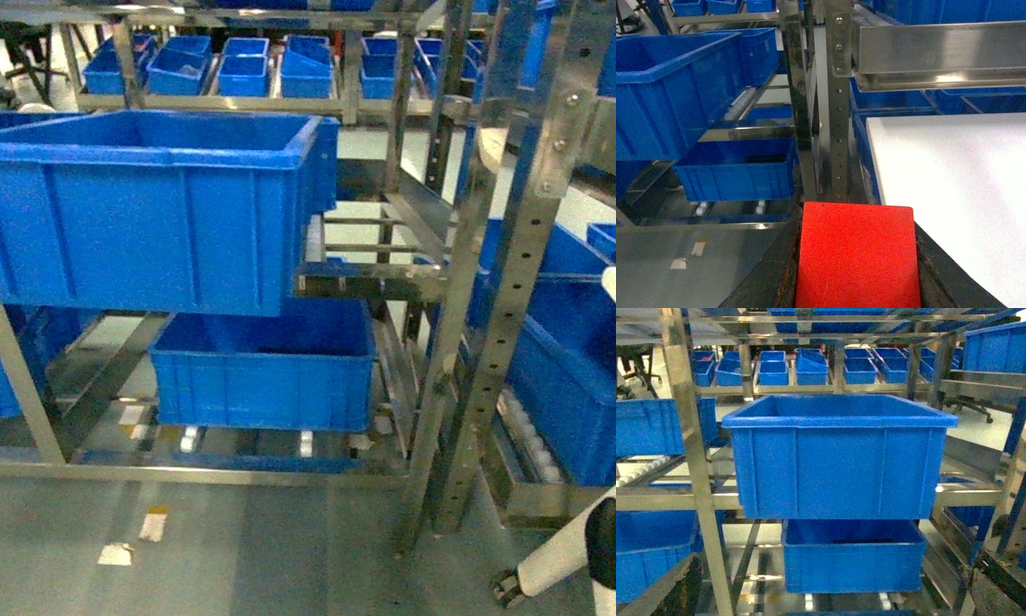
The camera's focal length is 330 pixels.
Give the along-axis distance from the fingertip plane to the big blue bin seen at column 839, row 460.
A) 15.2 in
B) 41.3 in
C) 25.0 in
A
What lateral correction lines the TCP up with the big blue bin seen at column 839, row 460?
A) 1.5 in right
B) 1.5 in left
A
